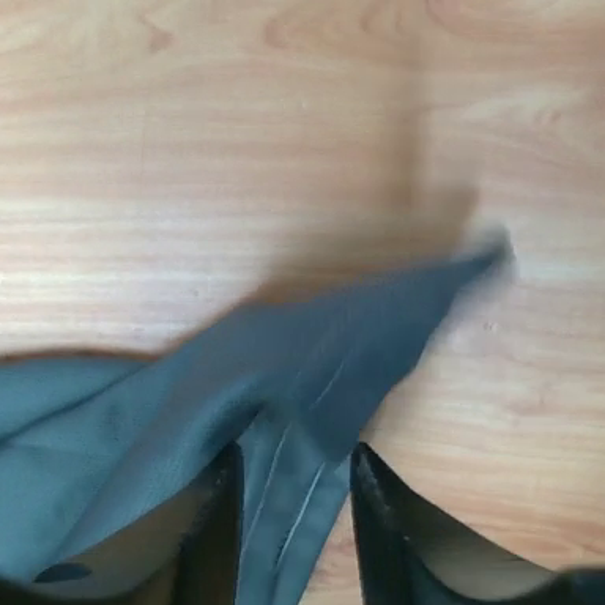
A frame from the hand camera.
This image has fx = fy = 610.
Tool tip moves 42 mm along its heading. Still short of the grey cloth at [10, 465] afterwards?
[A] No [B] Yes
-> [A] No
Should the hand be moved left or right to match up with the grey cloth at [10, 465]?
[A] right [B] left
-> [B] left
